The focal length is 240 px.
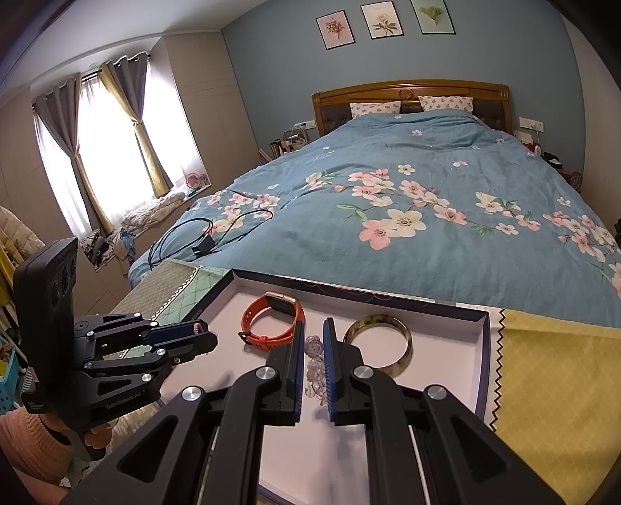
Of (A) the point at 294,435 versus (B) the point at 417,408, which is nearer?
(B) the point at 417,408

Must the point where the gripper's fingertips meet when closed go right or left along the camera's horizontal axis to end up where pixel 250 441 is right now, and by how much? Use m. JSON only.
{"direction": "left", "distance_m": 0.017}

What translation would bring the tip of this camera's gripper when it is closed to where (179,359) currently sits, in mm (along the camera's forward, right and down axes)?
(19, -100, 31)

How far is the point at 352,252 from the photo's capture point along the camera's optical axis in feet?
1.419

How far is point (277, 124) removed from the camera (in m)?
2.329

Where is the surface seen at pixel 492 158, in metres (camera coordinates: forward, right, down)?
(0.745, 0.800, -0.491)

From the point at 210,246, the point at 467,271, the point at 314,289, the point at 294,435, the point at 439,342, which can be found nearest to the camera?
the point at 294,435

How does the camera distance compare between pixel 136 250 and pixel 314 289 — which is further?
pixel 136 250

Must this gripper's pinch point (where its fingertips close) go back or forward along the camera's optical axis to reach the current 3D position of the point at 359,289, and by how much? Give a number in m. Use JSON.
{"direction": "forward", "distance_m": 0.094}

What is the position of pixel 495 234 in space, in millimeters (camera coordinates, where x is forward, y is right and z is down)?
(390, 387, -74)

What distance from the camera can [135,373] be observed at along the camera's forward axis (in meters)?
0.116

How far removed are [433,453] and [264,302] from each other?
0.233 m

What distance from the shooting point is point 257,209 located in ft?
2.765

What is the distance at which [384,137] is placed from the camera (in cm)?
112.9

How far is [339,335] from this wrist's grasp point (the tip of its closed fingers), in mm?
98

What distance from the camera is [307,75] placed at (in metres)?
1.784

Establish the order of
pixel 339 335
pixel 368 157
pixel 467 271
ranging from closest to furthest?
pixel 339 335 < pixel 467 271 < pixel 368 157

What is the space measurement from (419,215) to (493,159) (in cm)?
71.6

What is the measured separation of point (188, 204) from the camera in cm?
207.4

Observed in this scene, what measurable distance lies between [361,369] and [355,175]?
0.678 metres

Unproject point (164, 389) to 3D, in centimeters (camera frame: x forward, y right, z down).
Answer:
(20.7, -16.7, 13.6)

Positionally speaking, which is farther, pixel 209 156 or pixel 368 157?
pixel 209 156

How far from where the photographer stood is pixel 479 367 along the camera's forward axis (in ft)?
0.468

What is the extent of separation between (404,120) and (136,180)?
99.43 inches

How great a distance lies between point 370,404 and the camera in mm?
66

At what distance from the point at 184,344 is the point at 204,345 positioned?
18 millimetres

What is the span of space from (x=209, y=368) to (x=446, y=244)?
42.1 centimetres
